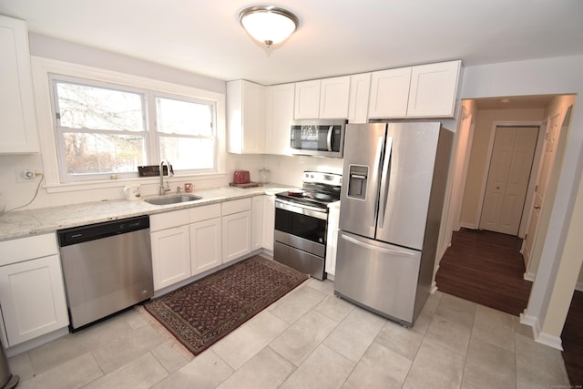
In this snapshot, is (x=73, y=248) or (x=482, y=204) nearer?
(x=73, y=248)

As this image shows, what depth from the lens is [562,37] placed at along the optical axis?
1.81m

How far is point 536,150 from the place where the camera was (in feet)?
15.4

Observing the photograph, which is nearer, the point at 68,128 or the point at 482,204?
the point at 68,128

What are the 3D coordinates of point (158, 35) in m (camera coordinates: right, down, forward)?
(-1.09, -1.30, 2.12)

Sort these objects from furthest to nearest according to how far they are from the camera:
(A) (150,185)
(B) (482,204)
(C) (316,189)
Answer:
(B) (482,204), (C) (316,189), (A) (150,185)

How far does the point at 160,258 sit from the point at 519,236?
244 inches

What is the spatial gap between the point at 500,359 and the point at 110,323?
3221mm

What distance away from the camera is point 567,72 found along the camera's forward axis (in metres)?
2.15

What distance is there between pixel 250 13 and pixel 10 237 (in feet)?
7.09

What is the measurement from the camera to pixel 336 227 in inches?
113

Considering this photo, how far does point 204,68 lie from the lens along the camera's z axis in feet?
9.96

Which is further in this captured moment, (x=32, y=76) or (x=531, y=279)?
(x=531, y=279)

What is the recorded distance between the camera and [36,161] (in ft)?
7.43

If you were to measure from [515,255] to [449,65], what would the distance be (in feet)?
11.5

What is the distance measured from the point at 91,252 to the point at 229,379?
4.79 ft

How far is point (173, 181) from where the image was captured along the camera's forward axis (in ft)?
10.5

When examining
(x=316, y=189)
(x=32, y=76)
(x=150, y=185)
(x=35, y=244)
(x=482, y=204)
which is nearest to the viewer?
(x=35, y=244)

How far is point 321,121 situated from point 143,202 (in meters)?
2.19

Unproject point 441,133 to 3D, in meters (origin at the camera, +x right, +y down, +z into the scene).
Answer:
(1.21, -0.49, 2.09)

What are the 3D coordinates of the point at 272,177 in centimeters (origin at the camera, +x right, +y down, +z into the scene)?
(-32, -29, 437)

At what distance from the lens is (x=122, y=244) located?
88.7 inches

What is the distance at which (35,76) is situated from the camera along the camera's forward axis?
2184 millimetres
